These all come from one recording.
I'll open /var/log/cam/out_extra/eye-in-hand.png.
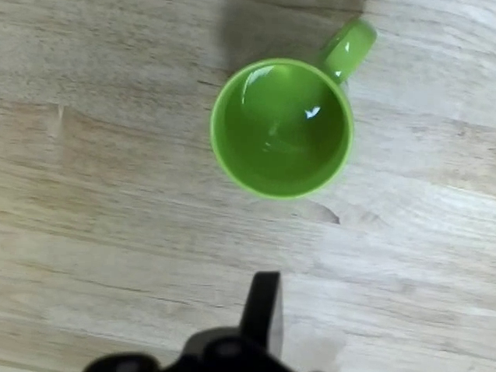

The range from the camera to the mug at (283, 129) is 43.0 centimetres.
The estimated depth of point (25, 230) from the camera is 49.9 centimetres.
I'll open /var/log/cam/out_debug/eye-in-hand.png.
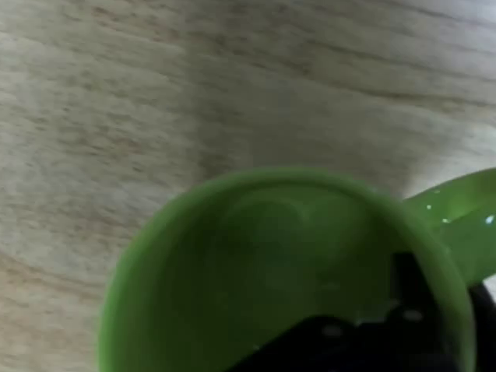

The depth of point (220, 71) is 23.4 centimetres.
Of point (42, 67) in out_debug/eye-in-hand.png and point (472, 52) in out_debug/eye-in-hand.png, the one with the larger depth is point (42, 67) in out_debug/eye-in-hand.png.
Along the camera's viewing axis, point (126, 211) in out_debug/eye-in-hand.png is 25.2 centimetres out.
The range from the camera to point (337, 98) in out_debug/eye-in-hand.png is 22.7 centimetres.
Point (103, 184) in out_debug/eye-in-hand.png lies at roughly 25.1 centimetres from the camera.
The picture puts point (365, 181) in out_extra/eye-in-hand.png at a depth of 44.3 centimetres.
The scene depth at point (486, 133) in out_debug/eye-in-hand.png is 21.8 centimetres.
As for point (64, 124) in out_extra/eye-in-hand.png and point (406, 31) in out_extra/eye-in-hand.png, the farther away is point (64, 124) in out_extra/eye-in-hand.png.
